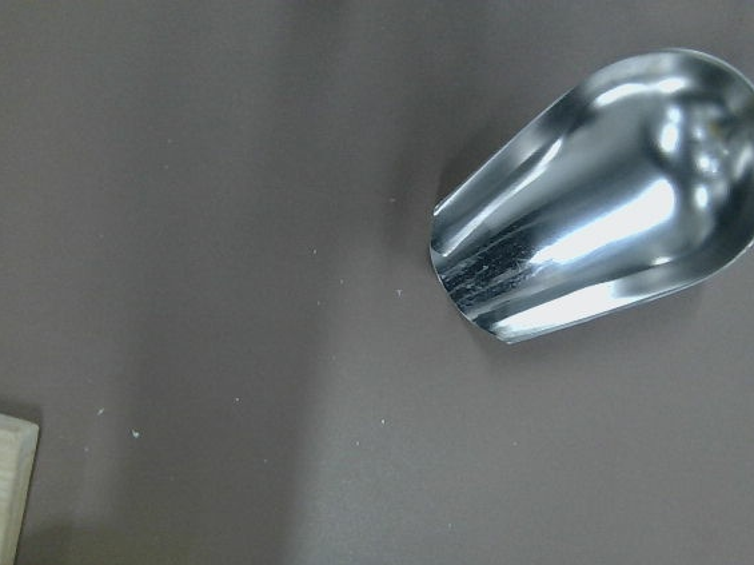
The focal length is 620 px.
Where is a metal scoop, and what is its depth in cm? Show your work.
Location: (610, 186)
Opposite edges: (612, 64), (687, 287)
Apparent size = sqrt((687 - 612)^2 + (287 - 64)^2) = 235 px
Actual size: about 10.0 cm
Depth = focal length * actual size / apparent size = 620 * 10.0 / 235 = 26.4 cm
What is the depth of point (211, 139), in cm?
28.4
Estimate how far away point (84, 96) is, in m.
0.281
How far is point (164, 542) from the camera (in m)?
0.301
